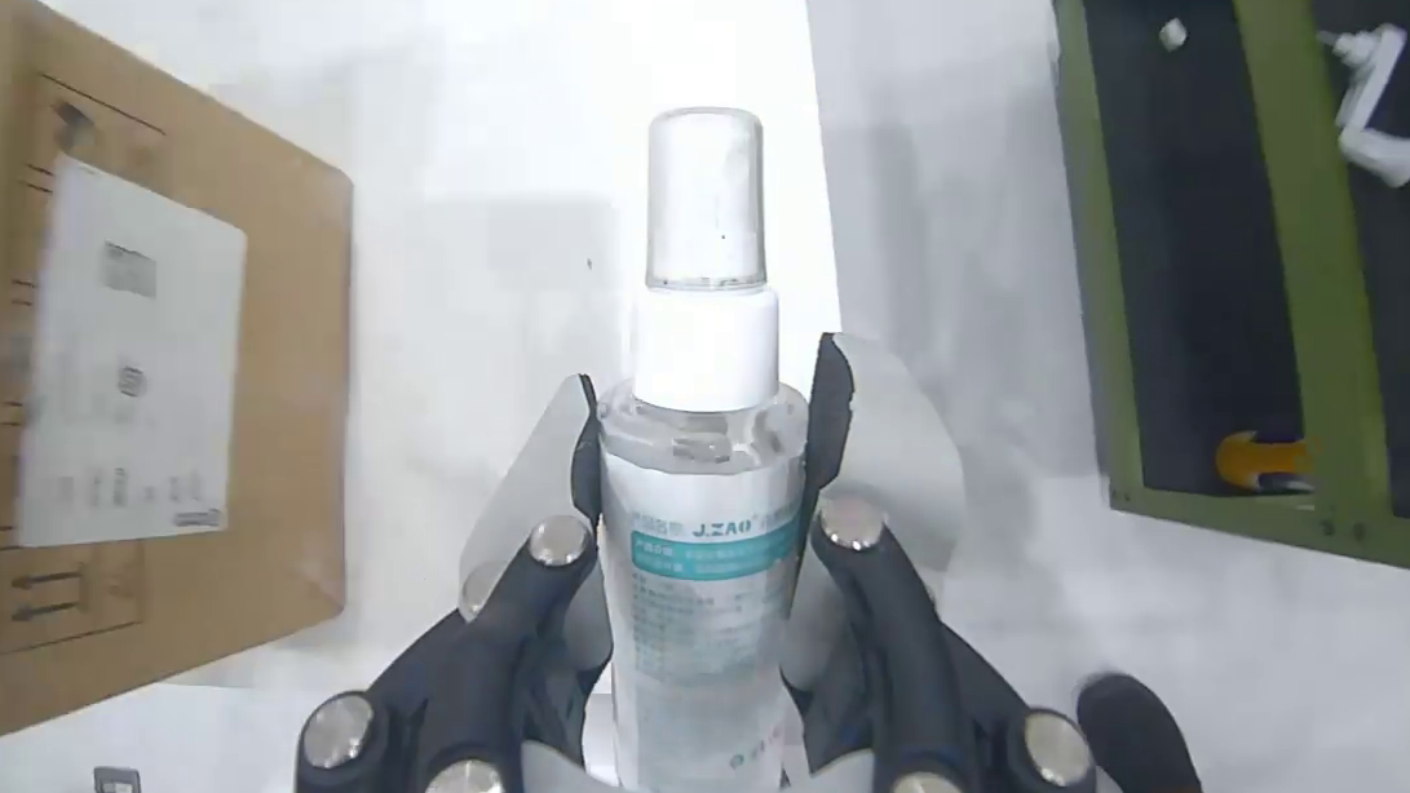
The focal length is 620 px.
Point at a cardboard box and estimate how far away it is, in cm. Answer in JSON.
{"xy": [169, 601], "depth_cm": 22.7}
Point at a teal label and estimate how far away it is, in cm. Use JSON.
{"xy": [726, 558], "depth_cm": 10.4}
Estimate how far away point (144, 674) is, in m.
0.215
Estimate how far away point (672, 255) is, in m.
0.100
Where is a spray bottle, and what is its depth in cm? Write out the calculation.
Position in the image: (703, 435)
Opposite edges: (602, 450), (803, 450)
Size in pixels = 803 - 602 = 201 px
True size ≈ 3.4 cm
Depth = focal length × true size / size in pixels = 620 × 3.4 / 201 = 10.5 cm
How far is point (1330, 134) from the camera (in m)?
0.371
